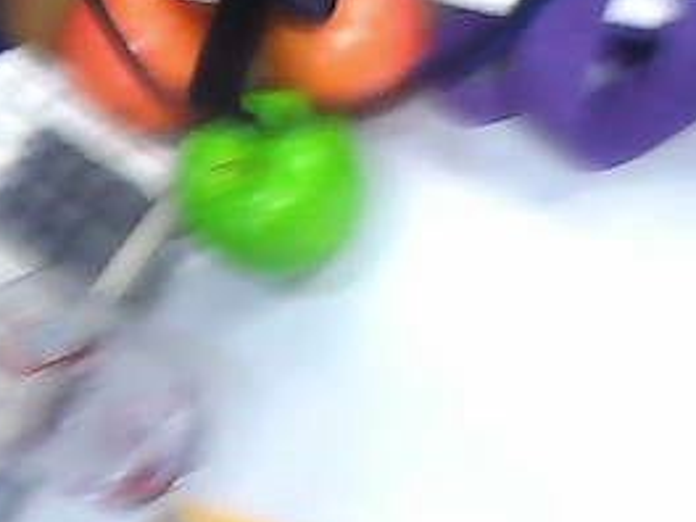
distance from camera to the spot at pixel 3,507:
54.1 centimetres
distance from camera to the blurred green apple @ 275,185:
48.7 centimetres
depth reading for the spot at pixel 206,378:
53.7 centimetres
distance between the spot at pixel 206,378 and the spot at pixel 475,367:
12.5 centimetres
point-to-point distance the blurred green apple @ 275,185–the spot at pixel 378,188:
7.3 centimetres
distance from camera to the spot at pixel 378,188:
54.5 centimetres
